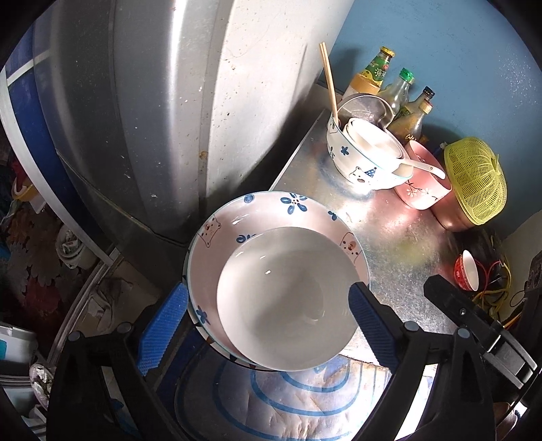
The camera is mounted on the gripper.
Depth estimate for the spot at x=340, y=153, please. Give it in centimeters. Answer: Roughly 32.0cm from the viewpoint.
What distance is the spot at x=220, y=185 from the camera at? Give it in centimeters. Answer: It's roughly 26.6cm from the lens.
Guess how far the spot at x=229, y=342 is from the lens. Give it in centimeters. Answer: Approximately 15.9cm.
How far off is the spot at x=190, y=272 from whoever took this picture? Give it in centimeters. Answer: About 17.0cm.
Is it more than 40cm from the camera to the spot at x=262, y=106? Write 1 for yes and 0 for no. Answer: 0
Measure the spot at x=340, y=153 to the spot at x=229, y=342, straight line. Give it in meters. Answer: I get 0.314m.
